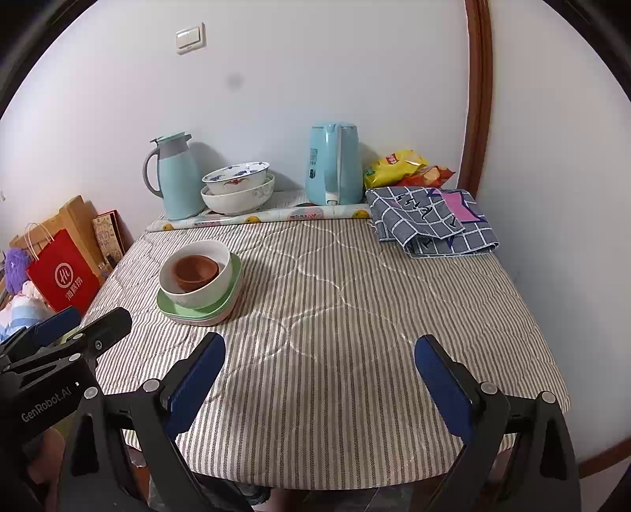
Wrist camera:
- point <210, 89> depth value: 19.4 inches
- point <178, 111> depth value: 20.4 inches
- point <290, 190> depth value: 27.6 inches
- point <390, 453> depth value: 7.8 inches
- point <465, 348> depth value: 11.3 inches
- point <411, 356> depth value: 11.3 inches
